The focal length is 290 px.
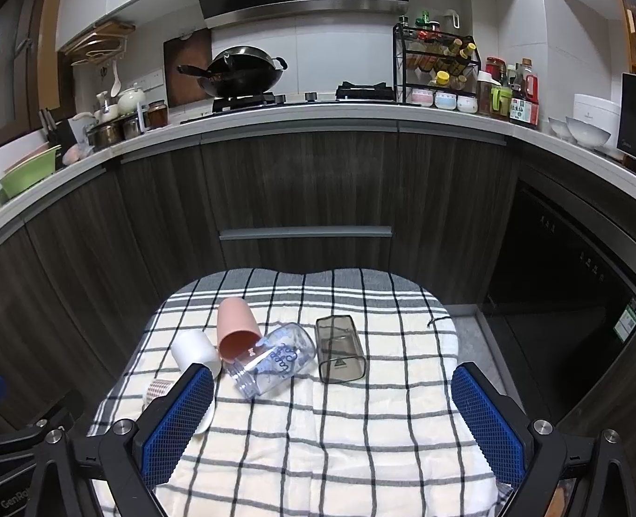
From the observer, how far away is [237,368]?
35.7 cm

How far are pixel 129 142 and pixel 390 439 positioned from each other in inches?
42.13

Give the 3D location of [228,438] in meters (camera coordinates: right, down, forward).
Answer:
(-0.124, 0.238, 0.317)

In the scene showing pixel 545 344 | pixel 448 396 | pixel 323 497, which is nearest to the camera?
pixel 323 497

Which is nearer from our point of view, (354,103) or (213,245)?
(354,103)

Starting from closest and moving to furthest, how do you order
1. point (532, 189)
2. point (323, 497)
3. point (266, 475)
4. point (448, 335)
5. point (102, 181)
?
point (323, 497)
point (266, 475)
point (448, 335)
point (532, 189)
point (102, 181)

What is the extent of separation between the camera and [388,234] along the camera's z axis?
92.8cm

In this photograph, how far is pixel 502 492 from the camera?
0.675 ft

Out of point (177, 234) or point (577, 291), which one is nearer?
point (577, 291)

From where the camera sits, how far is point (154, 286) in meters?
1.12

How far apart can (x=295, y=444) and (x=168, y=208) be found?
35.29 inches

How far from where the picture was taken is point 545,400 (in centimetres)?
53.0

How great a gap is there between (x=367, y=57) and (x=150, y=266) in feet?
4.35

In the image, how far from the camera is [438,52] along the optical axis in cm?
87.2

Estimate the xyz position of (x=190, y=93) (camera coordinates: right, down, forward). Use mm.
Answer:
(-643, -840, 1169)

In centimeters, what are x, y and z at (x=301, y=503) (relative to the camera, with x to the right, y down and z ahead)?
(-2.3, 27.7, 23.9)

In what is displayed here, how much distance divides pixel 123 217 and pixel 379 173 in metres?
0.94

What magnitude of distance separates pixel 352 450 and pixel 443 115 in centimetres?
81.5

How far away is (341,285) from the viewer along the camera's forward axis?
23.33 inches

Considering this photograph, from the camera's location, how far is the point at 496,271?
906 mm

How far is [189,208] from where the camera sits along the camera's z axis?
92.0 centimetres

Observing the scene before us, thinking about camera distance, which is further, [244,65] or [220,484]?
[244,65]

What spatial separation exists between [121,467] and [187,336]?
15.31 inches
